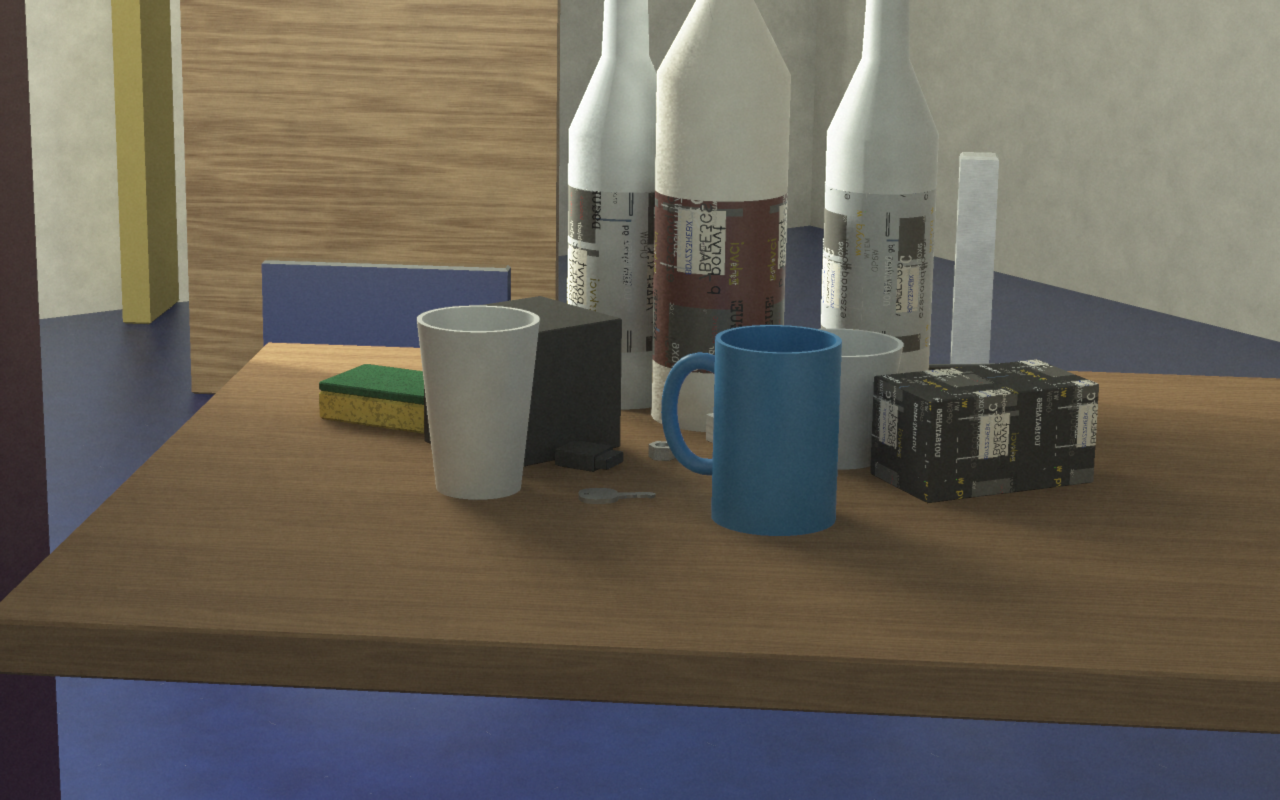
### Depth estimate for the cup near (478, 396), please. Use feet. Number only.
5.0

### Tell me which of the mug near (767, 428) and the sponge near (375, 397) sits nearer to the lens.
mug

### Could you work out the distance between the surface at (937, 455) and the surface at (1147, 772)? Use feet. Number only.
4.4

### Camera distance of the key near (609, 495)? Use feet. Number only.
5.0

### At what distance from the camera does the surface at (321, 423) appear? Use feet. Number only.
5.6

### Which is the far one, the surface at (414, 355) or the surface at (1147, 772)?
surface at (1147, 772)

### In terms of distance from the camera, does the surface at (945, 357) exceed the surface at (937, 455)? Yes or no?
yes

